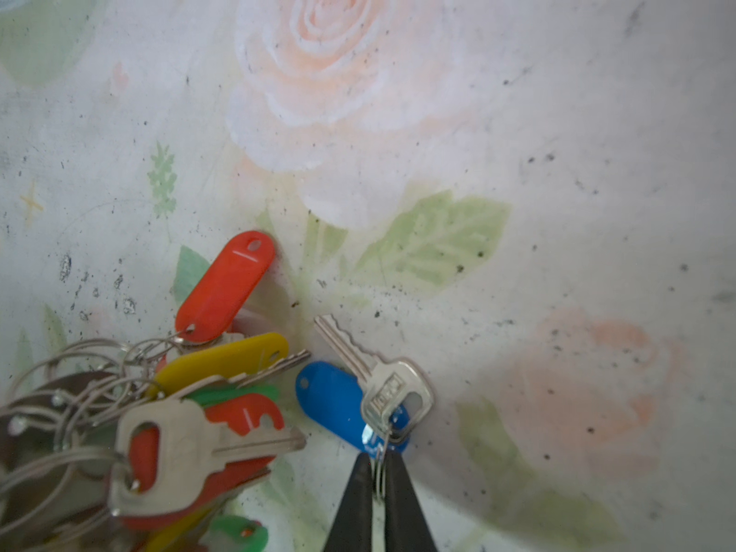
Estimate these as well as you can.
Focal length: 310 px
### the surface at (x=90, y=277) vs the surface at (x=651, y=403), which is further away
surface at (x=90, y=277)

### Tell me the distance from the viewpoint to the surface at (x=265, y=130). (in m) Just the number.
0.136

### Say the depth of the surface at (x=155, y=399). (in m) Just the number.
0.091

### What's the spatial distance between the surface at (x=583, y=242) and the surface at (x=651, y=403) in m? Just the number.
0.044

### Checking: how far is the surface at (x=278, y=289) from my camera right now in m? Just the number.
0.133

